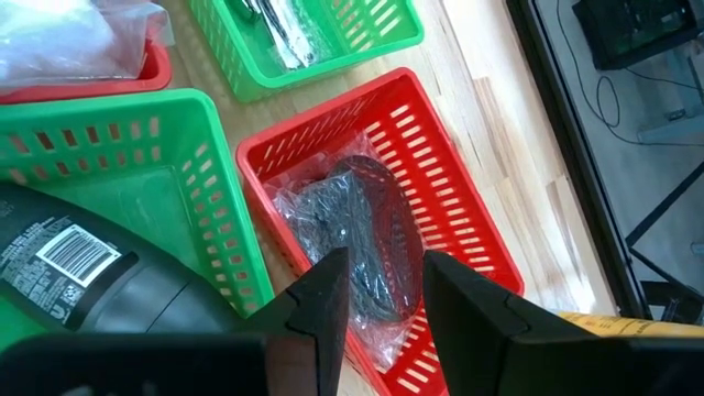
What lateral correction lines the TCP up with the wrapped dark disc seen at [358, 224], in inches? Count right as positive.
Answer:
-0.3
What lateral offset separates the dark grey bottle seen at [89, 287] from the gripper's fingertips, in inches? Positive means right.
Answer:
-4.1
Per the end effector's camera, does it need to go up or down to point at the dark grey bottle seen at [89, 287]?
Answer:
down
Tell me whether the jaws would still fall short of the wrapped dark disc seen at [358, 224] once pushed 4.7 inches along their axis. Yes or no?
Answer:
no
